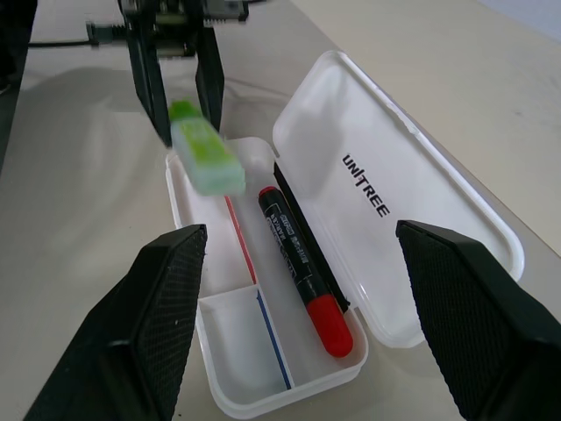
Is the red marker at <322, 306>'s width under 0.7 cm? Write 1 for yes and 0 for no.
0
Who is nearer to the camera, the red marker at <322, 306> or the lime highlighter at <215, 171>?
the lime highlighter
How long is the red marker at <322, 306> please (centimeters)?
about 13 cm
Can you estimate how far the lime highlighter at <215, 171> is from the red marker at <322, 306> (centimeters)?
about 11 cm
